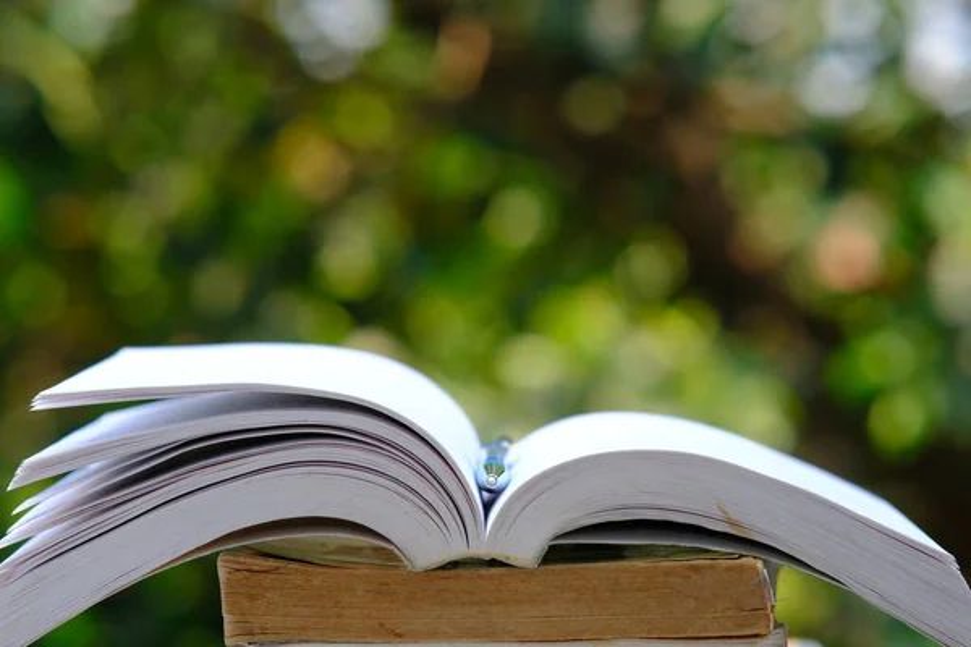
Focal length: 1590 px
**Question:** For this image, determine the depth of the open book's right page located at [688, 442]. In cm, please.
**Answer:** I'd estimate 46.8 centimeters.

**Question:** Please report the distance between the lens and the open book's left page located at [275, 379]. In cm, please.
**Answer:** The depth is 45.0 centimeters.

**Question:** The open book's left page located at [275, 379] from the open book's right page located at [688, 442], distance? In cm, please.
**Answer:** I'd say 12.2 centimeters.

